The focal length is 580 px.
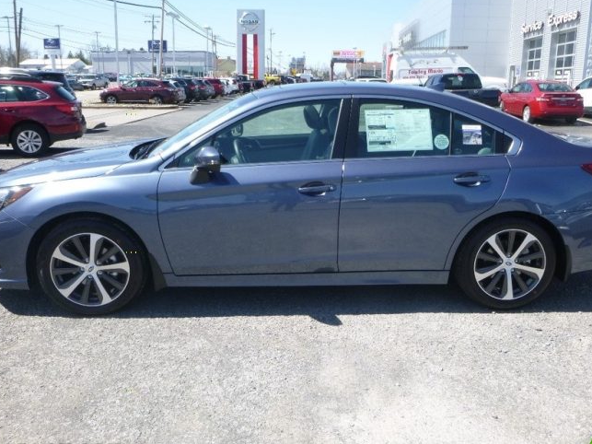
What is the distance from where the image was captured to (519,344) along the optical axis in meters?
3.76

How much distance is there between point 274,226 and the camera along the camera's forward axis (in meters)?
4.02

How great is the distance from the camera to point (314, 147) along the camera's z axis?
4.18m

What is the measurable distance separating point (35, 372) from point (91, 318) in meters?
0.77

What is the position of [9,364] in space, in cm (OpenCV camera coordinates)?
(-172, 85, 356)

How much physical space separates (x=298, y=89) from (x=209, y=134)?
2.47ft

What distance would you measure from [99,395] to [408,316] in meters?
2.13

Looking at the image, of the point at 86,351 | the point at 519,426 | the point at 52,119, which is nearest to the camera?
the point at 519,426

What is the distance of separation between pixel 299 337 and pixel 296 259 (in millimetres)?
550

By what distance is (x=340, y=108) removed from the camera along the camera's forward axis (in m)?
4.20

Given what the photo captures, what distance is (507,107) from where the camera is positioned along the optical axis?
2266 cm

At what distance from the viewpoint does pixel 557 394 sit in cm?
319

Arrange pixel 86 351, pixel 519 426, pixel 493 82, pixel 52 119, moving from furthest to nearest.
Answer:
pixel 493 82, pixel 52 119, pixel 86 351, pixel 519 426

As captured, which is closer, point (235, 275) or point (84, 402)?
point (84, 402)

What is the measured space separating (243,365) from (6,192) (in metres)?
2.12

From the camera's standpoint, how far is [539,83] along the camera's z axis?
69.2 ft

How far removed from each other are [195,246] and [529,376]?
2.29m

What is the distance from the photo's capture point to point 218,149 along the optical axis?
4142 mm

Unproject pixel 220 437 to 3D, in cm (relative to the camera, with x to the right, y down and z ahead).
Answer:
(-36, 104, 286)

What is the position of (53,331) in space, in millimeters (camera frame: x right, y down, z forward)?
(-1641, 738, 4006)

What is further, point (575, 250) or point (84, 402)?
point (575, 250)

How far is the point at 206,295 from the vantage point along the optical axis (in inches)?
182
